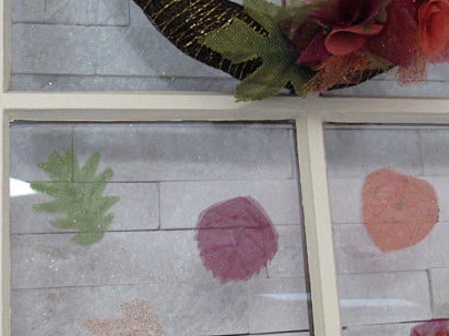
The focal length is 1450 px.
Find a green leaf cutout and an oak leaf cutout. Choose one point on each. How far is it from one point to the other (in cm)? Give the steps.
Green leaf cutout: pixel (260, 49), depth ≈ 120.1 cm
Oak leaf cutout: pixel (77, 195), depth ≈ 122.5 cm
Gap in the image plane ≈ 20.0 cm
Depth gap = 122.5 − 120.1 = 2.4 cm
Straight-line distance = √(gap in the image plane² + depth gap²) = √(20.0² + 2.4²) = 20.1 cm
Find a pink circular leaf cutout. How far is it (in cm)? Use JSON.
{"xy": [236, 238], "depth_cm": 125.7}
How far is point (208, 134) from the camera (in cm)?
127.5
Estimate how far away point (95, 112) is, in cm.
122.6
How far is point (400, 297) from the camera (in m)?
1.28
